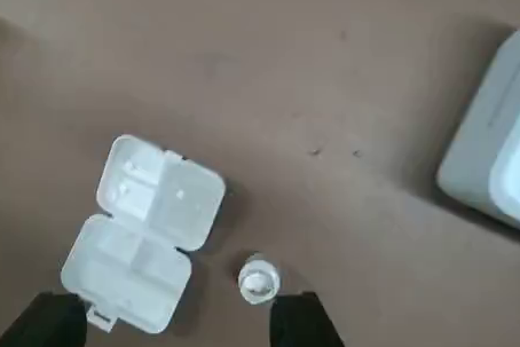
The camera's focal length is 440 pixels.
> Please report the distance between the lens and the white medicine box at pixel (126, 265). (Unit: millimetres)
The camera is 403 mm from the white medicine box at pixel (126, 265).
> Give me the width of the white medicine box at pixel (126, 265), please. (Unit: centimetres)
Approximately 10.3 cm.
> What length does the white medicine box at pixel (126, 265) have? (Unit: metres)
About 0.164 m.
